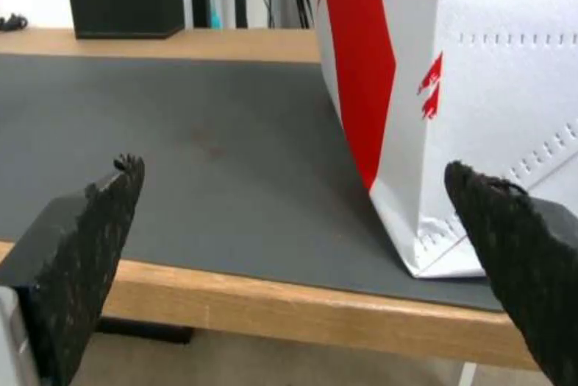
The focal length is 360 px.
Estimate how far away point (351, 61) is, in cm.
21.0
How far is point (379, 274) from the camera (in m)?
0.211
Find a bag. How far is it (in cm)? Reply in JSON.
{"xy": [464, 20], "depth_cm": 16.2}
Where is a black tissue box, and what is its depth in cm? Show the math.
Pixel: (113, 5)
Endpoints: (71, 7), (182, 3)
Size in pixels = sqrt((182 - 71)**2 + (7 - 3)**2) = 111 px
Real size ~ 22.4 cm
Depth = focal length * real size / size in pixels = 360 * 22.4 / 111 = 72.6 cm
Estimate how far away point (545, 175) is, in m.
0.181
